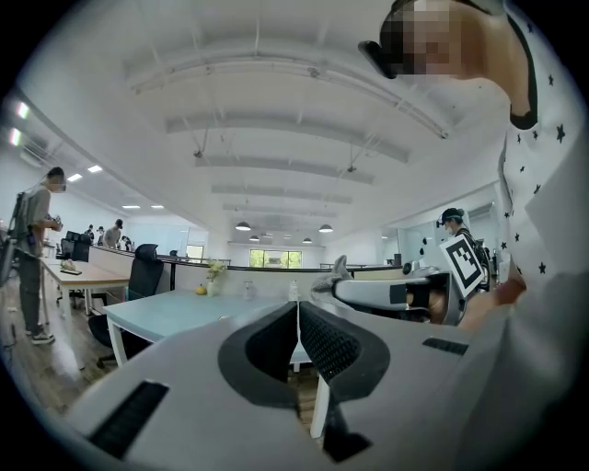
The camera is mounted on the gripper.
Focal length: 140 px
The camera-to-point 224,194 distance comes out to 4.73 metres.
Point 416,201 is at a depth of 2.66 metres.
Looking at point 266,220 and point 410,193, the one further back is point 266,220.
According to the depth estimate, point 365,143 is 2.48 metres from the camera.
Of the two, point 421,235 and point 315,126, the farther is point 421,235.
